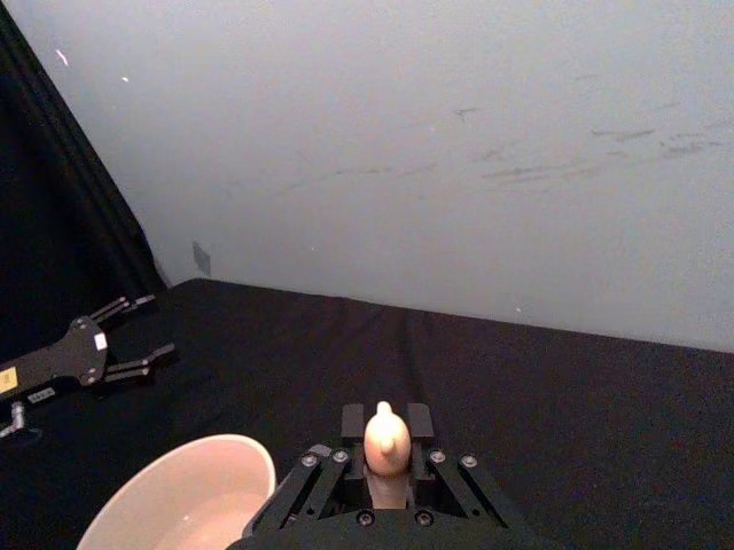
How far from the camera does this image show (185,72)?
1.967 feet

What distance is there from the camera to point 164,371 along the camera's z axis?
59.7cm

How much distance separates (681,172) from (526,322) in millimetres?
200

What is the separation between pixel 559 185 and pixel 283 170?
340mm

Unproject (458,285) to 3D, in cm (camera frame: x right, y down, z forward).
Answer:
(10.3, 1.1, 49.5)

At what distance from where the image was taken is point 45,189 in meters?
0.888

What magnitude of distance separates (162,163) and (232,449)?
1.939 feet

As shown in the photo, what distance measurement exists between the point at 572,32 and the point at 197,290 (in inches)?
28.53

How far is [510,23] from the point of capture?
33.2 cm

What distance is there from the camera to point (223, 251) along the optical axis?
79.0 centimetres

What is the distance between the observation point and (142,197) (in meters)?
0.878

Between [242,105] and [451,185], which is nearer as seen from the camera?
[451,185]

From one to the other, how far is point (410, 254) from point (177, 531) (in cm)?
34.0

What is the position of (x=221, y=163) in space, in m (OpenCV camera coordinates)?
(-0.207, -0.164, 0.655)

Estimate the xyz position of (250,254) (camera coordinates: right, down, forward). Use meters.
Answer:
(-0.186, -0.034, 0.738)

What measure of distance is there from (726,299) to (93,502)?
559 millimetres

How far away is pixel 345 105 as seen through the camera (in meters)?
0.466

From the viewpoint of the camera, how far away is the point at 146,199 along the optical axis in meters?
0.873

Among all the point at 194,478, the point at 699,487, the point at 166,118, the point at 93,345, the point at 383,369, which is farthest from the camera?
the point at 166,118

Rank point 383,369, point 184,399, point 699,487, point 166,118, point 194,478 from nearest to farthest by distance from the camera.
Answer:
1. point 699,487
2. point 194,478
3. point 383,369
4. point 184,399
5. point 166,118

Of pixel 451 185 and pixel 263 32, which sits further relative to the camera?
pixel 263 32

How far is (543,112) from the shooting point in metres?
0.350
